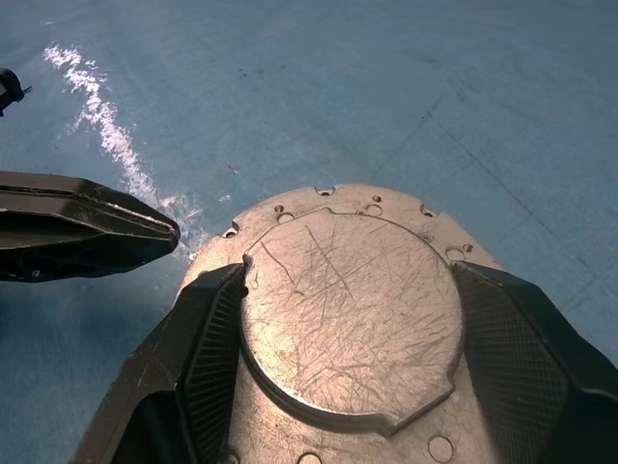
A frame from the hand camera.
Give me the range from the camera to the spot at (158,43). Give it in cm.
28.0
If you measured straight from the spot at (234,76) to the spot at (89,237) with a ruler, what would you get? Give it in cm.
17.4
The spot at (393,119) or the spot at (234,76), which one's closer?
spot at (393,119)
Give me the range from the camera to the spot at (455,248). Give it in cm.
11.0
Tell me whether the spot at (260,348) is closer to the camera than the spot at (137,24). Reply YES or NO.
YES
